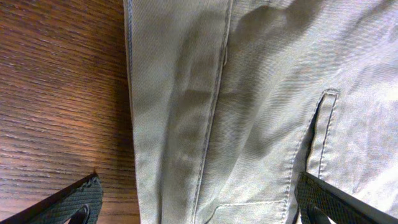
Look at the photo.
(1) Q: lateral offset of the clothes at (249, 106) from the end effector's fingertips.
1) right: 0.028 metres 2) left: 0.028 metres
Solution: 1
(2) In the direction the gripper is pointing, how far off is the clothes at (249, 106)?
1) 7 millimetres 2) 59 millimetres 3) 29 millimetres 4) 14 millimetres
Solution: 3
